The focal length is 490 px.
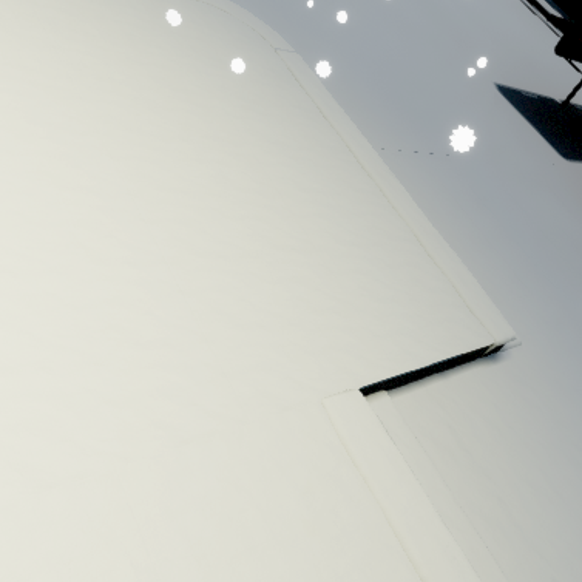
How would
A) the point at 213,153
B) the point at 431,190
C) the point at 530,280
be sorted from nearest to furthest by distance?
1. the point at 213,153
2. the point at 530,280
3. the point at 431,190

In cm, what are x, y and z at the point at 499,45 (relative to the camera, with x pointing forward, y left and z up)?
(1307, -527, 600)

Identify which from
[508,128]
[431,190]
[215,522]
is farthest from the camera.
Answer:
[508,128]

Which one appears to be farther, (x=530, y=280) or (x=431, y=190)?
(x=431, y=190)

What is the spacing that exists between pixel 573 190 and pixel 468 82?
297 centimetres

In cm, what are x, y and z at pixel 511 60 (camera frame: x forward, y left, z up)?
(1261, -542, 547)

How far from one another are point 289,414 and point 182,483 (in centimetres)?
77

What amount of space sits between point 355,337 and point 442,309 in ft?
3.56

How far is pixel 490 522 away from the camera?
3.20m

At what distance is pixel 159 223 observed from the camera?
359cm

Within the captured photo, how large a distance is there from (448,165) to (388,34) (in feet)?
12.7

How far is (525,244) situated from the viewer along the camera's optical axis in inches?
250

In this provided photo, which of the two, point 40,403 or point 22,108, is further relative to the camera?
point 22,108

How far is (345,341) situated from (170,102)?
2638 millimetres

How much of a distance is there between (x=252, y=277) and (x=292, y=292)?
302 mm

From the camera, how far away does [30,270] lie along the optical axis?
2.92 metres

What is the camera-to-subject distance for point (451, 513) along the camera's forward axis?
303cm

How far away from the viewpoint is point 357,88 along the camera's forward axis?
7369 millimetres

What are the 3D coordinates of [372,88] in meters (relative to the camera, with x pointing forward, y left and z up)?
(7.61, -1.22, 2.84)

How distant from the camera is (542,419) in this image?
415cm

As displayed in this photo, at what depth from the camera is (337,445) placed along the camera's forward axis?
9.36 ft

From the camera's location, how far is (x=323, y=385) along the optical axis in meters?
3.14

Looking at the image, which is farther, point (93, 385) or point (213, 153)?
point (213, 153)
